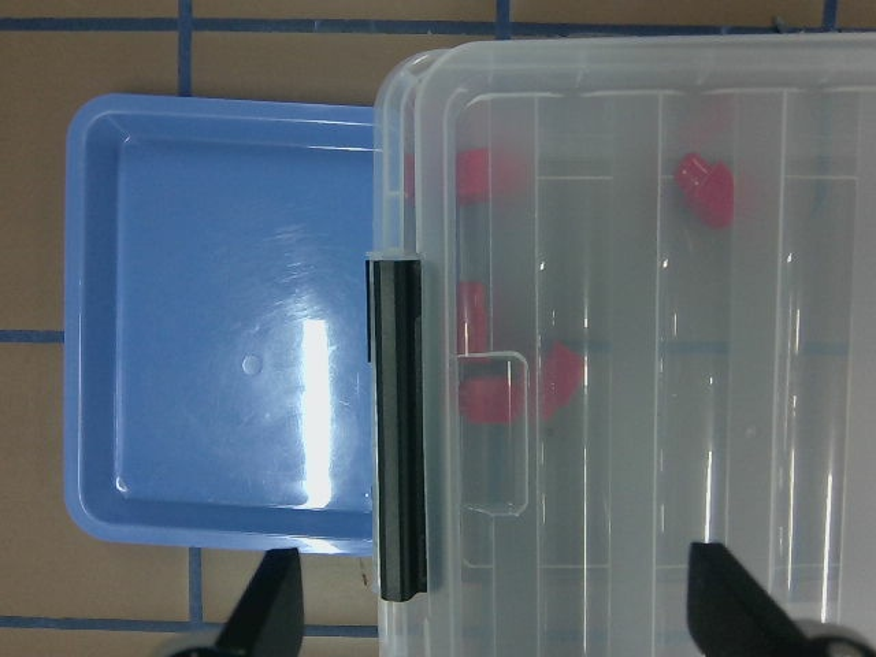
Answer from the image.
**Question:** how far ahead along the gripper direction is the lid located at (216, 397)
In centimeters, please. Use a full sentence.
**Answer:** Only counting the approach direction, the lid located at (216, 397) is forward of the fingertip plane by 32.5cm.

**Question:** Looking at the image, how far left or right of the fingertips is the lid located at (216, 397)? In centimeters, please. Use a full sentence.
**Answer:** Lining my fingers up with the lid located at (216, 397) takes a sideways move of 18.8cm left.

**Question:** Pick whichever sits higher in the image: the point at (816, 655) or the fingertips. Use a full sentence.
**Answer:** In the image, the fingertips appear higher than the point at (816, 655).

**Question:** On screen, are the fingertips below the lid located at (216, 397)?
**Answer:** Yes.

